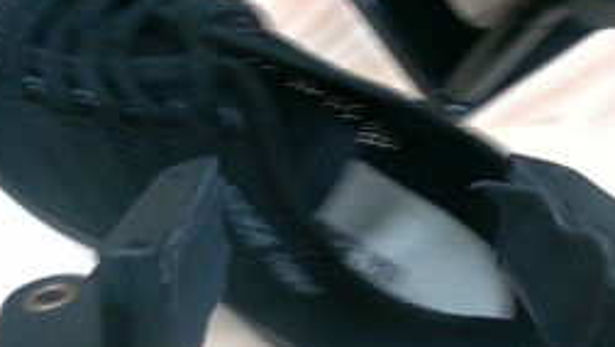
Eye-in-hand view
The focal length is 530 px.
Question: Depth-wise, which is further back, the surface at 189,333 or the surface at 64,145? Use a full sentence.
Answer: As for the surface at 189,333 and the surface at 64,145, the farther away is the surface at 64,145.

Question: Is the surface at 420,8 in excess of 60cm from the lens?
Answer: Nope.

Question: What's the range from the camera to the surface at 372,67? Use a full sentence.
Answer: The camera is separated from the surface at 372,67 by 25.9cm.

